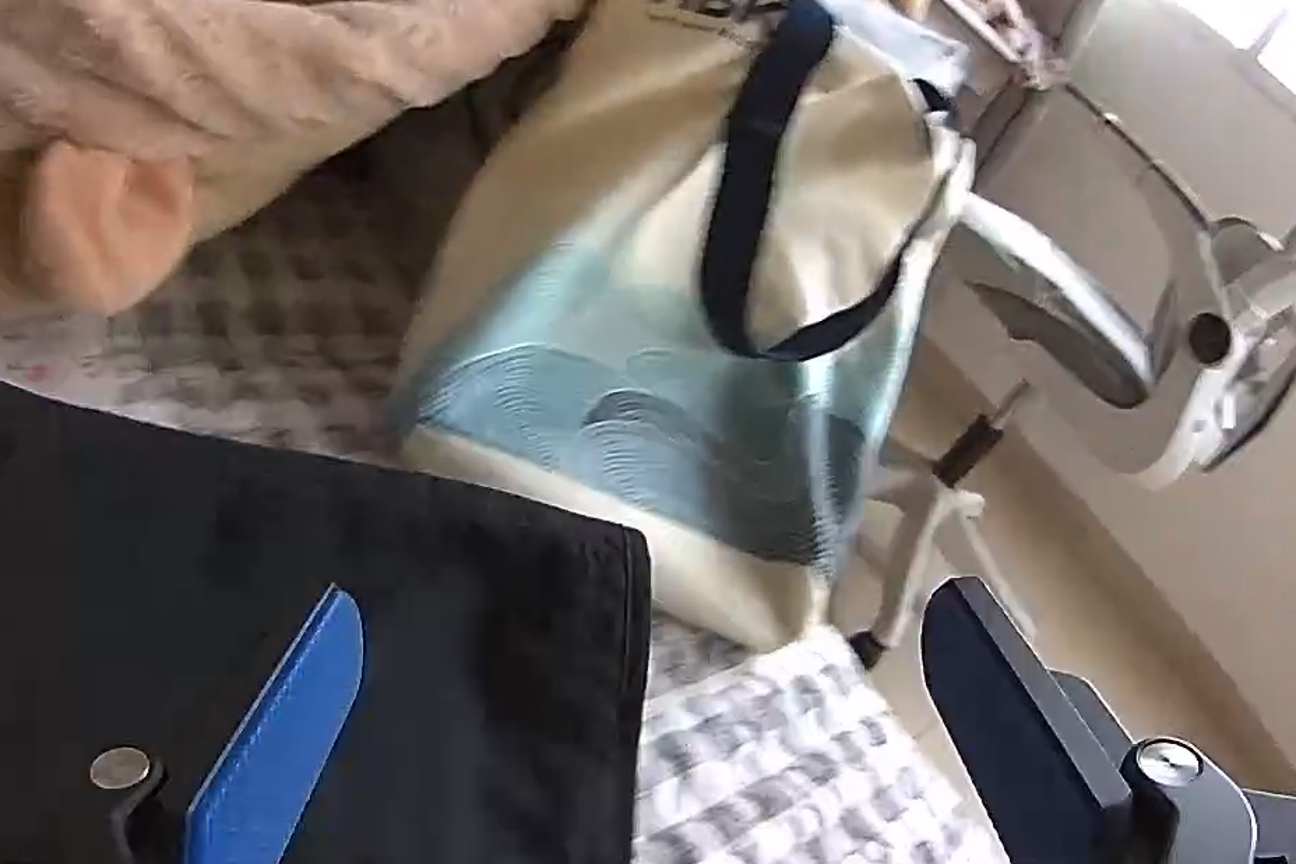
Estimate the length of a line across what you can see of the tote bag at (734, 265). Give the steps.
True size: about 22.2 cm
Opposite edges: (507, 137), (906, 362)
Size in the image = sqrt((906 - 507)^2 + (362 - 137)^2) = 458 px
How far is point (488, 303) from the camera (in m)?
0.360
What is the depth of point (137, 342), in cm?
31.4
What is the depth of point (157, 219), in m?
0.293
